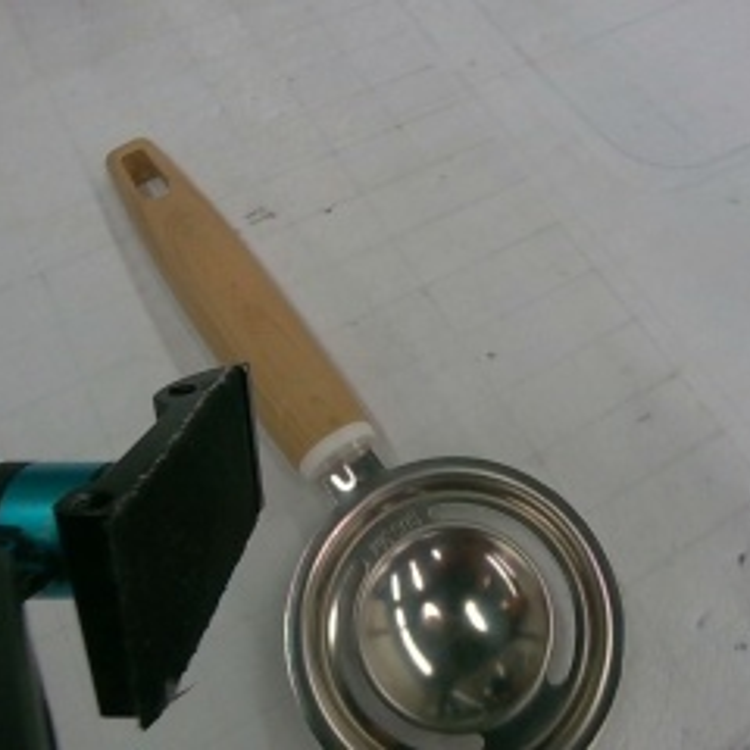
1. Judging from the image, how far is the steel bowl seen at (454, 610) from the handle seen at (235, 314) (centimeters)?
8.9 cm.
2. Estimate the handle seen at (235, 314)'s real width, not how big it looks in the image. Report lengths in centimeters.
2.2 cm.
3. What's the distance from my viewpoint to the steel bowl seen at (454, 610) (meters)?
0.150 m.
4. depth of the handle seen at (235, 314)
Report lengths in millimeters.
171 mm.
